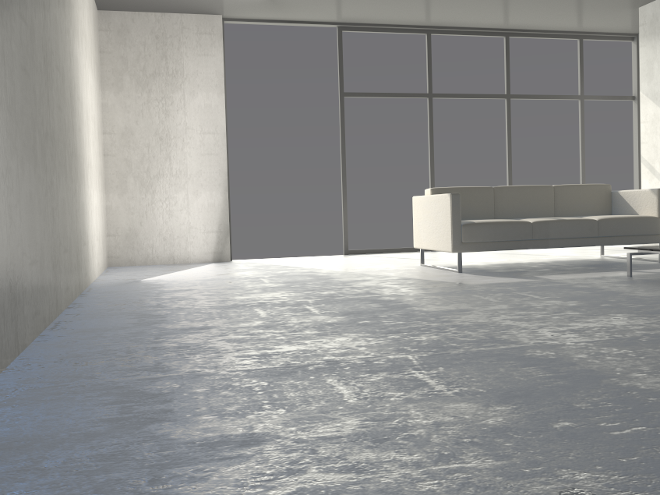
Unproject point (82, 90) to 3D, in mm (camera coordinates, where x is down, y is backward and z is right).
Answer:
(-1153, -5042, -1810)

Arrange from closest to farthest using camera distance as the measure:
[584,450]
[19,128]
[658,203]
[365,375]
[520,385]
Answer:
1. [584,450]
2. [520,385]
3. [365,375]
4. [19,128]
5. [658,203]

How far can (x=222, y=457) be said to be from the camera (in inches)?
54.9

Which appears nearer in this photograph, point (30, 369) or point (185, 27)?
point (30, 369)

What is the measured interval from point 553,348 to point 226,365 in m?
1.10

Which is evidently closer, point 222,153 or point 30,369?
point 30,369

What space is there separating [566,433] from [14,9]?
2.44 metres

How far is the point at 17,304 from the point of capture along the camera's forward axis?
2.51 metres

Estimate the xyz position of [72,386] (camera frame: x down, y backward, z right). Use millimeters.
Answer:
(403, -2018, -747)

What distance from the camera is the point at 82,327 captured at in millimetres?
3085

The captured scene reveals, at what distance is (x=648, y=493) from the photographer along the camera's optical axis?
3.82 feet

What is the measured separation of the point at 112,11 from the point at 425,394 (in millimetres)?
6050

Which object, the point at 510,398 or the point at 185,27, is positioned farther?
the point at 185,27

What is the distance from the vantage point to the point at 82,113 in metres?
4.98

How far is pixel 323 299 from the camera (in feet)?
12.5

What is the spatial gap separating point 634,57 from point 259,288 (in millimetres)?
6178

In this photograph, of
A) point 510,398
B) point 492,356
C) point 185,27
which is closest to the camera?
point 510,398

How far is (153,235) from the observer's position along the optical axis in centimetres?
688

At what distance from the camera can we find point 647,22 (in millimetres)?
6999

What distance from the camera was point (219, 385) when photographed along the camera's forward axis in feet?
6.48

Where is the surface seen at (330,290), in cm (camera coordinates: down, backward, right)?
(26, -425, 0)

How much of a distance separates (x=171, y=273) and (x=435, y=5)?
12.1ft

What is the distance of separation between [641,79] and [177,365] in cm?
649
